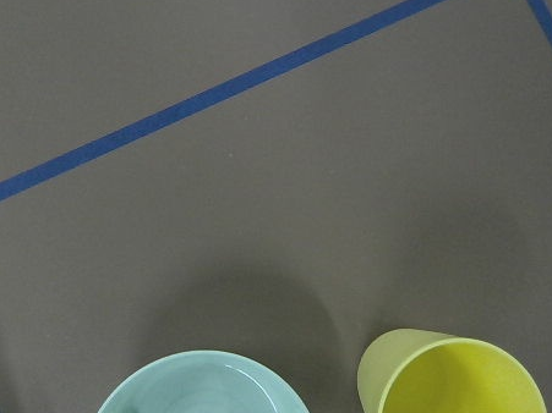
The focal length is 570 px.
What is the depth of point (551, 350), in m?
0.329
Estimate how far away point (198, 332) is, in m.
0.322
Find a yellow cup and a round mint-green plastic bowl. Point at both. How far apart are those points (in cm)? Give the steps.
Yellow cup: at (437, 391), depth ≈ 32.0 cm
Round mint-green plastic bowl: at (197, 400), depth ≈ 31.6 cm
Difference in the image plane ≈ 13.4 cm
Depth difference = 32.0 - 31.6 = 0.4 cm
Distance = √(difference in the image plane² + depth difference²) = √(13.4² + 0.4²) = 13.4 cm
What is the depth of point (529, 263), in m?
0.335
